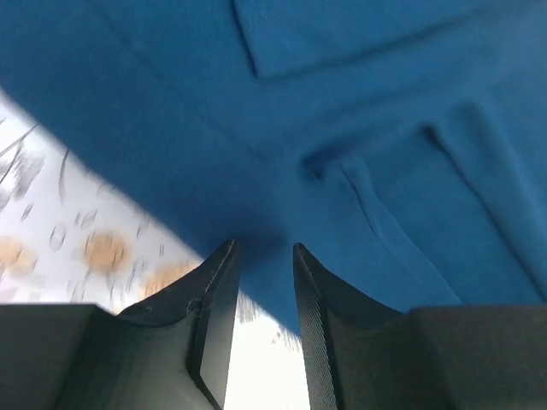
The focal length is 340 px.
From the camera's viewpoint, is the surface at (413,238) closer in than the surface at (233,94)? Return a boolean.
false
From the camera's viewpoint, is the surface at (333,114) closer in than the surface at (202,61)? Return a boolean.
false
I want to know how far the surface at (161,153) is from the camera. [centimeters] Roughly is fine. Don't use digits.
fourteen centimetres
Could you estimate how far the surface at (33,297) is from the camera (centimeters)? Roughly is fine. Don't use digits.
fifteen centimetres
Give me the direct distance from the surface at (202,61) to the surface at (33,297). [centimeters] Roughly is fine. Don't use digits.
twelve centimetres
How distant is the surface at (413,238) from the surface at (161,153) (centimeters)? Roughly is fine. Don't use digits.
fifteen centimetres
